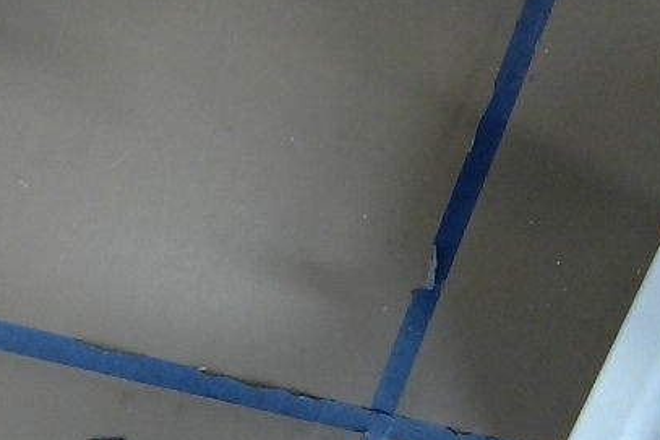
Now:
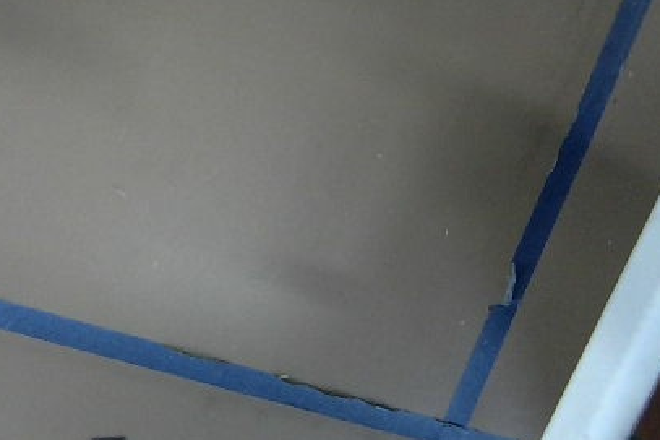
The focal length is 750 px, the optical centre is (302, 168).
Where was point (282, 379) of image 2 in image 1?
[201, 371]
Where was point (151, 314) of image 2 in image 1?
[60, 308]
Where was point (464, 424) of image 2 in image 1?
[391, 411]
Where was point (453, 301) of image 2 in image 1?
[374, 286]
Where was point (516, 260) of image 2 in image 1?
[437, 243]
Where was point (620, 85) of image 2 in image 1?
[536, 61]
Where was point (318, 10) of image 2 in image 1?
out of view
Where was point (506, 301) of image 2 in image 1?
[429, 285]
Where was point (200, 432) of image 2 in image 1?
[117, 428]
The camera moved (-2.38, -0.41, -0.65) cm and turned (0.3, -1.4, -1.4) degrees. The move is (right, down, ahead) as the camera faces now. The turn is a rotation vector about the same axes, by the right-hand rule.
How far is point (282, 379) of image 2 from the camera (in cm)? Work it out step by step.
In image 1: (201, 371)
Lens distortion: small
With the camera's turn undone = (201, 371) rotated by (-0.3, 1.4, 1.4) degrees = (215, 372)
Shift in x = 215 − 282 = -67 px
Pixels from centre = 215 − 302 = -87 px
Depth = (focal length × move right − pixels from centre × move ahead) / shift = (750 × (-2.38) − (-87) × (-0.65)) / (-67) = (-1785 − 56.55) / (-67) = -1841.55 / (-67) = 27.5 cm
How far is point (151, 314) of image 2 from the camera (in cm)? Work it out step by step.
In image 1: (60, 308)
Lens distortion: small
With the camera's turn undone = (60, 308) rotated by (-0.3, 1.4, 1.4) degrees = (76, 305)
Shift in x = 76 − 151 = -75 px
Pixels from centre = 76 − 302 = -226 px
Depth = (focal length × move right − pixels from centre × move ahead) / shift = (750 × (-2.38) − (-226) × (-0.65)) / (-75) = (-1785 − 146.9) / (-75) = -1931.9 / (-75) = 25.8 cm
